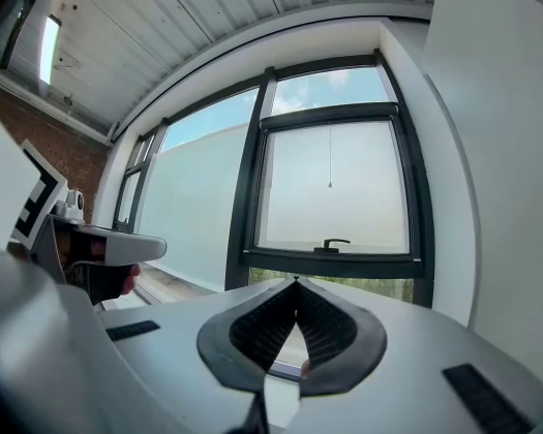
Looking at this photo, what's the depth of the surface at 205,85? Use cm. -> 130.0
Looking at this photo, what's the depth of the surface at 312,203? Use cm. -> 79.7
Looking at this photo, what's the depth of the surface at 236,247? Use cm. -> 81.9
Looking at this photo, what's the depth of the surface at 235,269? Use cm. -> 80.2
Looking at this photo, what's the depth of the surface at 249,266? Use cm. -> 82.4
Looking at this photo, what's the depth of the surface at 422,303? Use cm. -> 43.9
